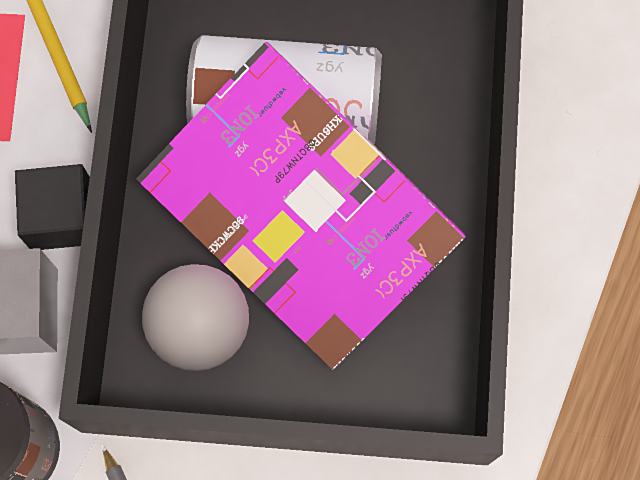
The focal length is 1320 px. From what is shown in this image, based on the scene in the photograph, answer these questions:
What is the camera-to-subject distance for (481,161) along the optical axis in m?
0.883

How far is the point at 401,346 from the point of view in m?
0.852

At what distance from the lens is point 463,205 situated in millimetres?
876

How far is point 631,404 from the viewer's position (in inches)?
59.64

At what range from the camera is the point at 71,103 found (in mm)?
891

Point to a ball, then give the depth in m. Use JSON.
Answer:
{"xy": [195, 317], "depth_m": 0.791}

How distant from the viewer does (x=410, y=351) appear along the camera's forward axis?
851 mm

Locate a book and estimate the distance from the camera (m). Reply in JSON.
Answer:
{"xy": [300, 205], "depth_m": 0.823}

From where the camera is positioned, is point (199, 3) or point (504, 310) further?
point (199, 3)

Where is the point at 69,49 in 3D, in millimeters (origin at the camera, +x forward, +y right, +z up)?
(909, -173, 132)

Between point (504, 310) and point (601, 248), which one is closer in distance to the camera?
point (504, 310)

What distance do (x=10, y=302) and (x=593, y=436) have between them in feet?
2.891

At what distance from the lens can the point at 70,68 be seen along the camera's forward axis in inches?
35.29

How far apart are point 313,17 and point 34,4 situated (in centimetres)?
19.2

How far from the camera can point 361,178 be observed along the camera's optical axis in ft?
2.682

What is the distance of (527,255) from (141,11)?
1.005ft

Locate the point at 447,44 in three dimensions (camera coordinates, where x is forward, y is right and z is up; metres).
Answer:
(0.905, 0.088, 0.134)

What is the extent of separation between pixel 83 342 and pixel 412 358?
8.36 inches
